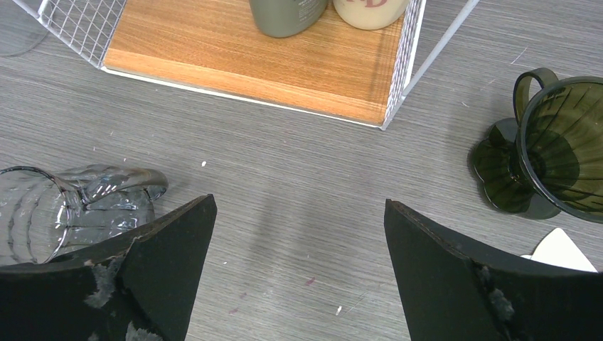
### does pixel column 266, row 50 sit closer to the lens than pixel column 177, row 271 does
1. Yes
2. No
2

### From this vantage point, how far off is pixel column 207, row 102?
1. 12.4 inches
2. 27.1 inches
1

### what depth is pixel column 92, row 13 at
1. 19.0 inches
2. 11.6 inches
2

